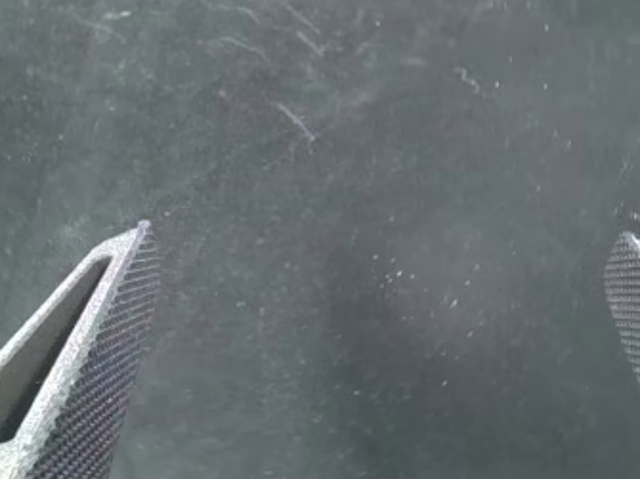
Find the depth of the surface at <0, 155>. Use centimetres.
22.9 centimetres
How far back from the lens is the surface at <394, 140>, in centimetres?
23.9 centimetres
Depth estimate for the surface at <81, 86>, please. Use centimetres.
24.3 centimetres
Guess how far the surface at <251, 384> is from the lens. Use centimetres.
19.9 centimetres
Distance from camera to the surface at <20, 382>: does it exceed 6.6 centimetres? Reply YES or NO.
YES
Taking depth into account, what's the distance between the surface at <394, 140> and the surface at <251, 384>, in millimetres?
106 millimetres
